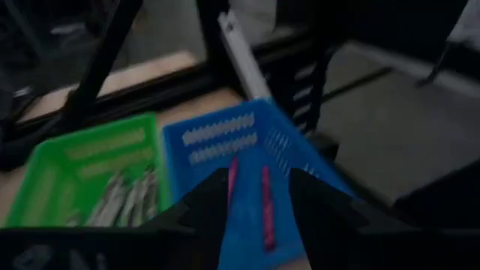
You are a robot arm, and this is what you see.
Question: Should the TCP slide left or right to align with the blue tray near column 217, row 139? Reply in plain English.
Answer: Aligning the TCP with the blue tray requires a shift to the left.

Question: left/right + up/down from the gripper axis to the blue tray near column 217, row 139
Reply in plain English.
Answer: In the tool frame, pointing the fingers straight at the blue tray near column 217, row 139 calls for a shift of 35 millimeters to the left and 34 millimeters down.

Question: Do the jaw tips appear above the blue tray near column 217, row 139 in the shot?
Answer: No.

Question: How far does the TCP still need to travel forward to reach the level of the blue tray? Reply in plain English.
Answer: In the gripper's forward direction, the gap from the tips to the blue tray measures 143 millimeters.

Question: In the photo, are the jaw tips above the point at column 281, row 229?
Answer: Yes.

